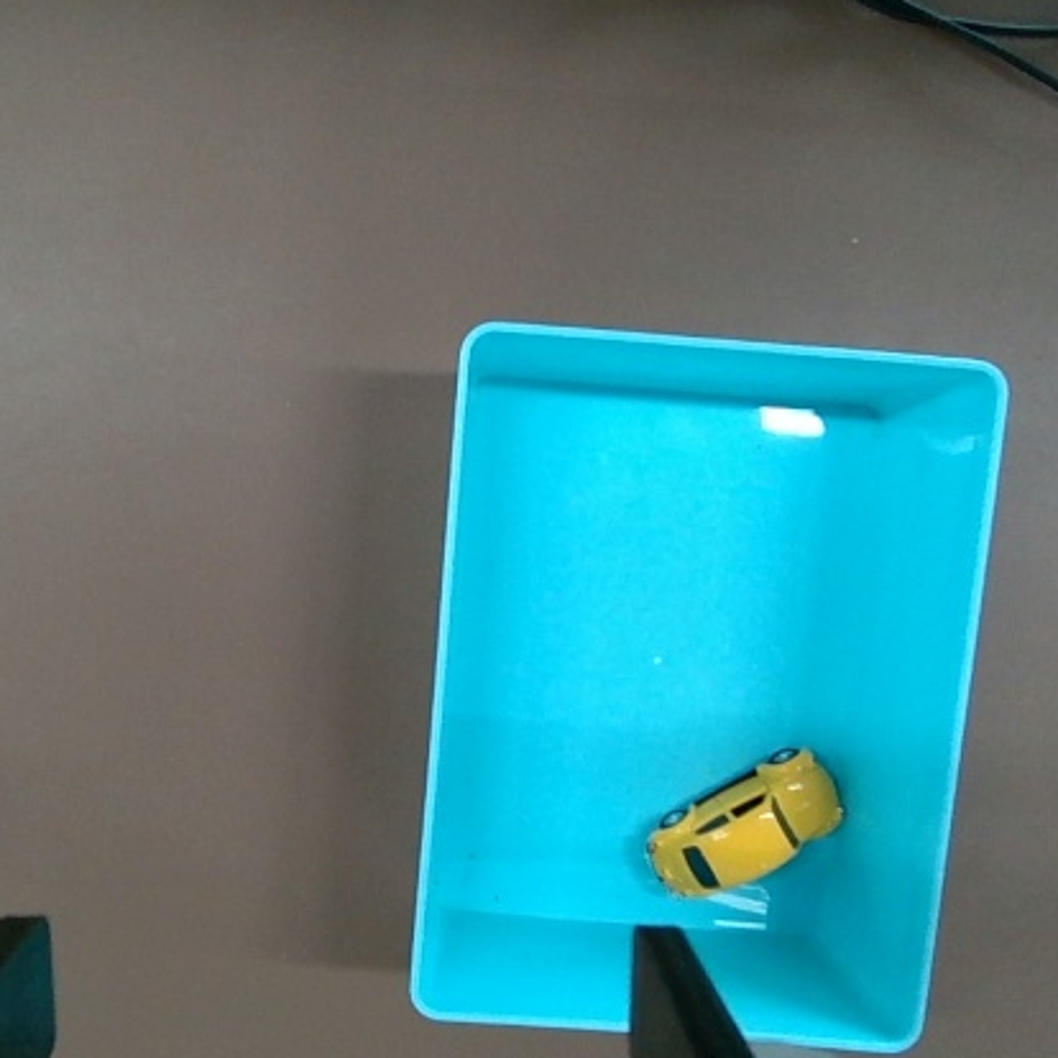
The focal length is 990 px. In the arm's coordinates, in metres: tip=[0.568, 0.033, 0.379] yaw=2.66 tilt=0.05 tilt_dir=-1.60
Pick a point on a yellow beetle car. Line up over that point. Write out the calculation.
Yellow beetle car: at (747, 826)
Going straight down, the gripper lands at: (405, 647)
Error right in the image ≈ 0.178 m
Error up in the image ≈ -0.092 m
Image right, in the arm's axes = (cos(yaw), sin(yaw)) = (cos(2.66), sin(2.66)) = (-0.886, 0.463)
Image up, in the arm's axes = (-sin(yaw), cos(yaw)) = (-0.463, -0.886)
Move = error right * image right + error up * image up = 0.178 * (-0.886, 0.463) + (-0.092) * (-0.463, -0.886) = (-0.115, 0.164) m
Goal = tip + move = (0.568, 0.033) + (-0.115, 0.164) = (0.453, 0.197) m
Distance to move = sqrt((-0.115)^2 + 0.164^2) = 0.200 m
Lined up already (within 0.02 m)? 0.200 >= 0.02, so no
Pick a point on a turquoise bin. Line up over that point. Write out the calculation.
Turquoise bin: at (719, 545)
Going straight down, the gripper lands at: (405, 647)
Error right in the image ≈ 0.173 m
Error up in the image ≈ 0.054 m
Image right, in the arm's axes = (cos(yaw), sin(yaw)) = (cos(2.66), sin(2.66)) = (-0.886, 0.463)
Image up, in the arm's axes = (-sin(yaw), cos(yaw)) = (-0.463, -0.886)
Move = error right * image right + error up * image up = 0.173 * (-0.886, 0.463) + 0.054 * (-0.463, -0.886) = (-0.178, 0.032) m
Goal = tip + move = (0.568, 0.033) + (-0.178, 0.032) = (0.390, 0.065) m
Distance to move = sqrt((-0.178)^2 + 0.032^2) = 0.181 m
Lined up already (within 0.02 m)? 0.181 >= 0.02, so no
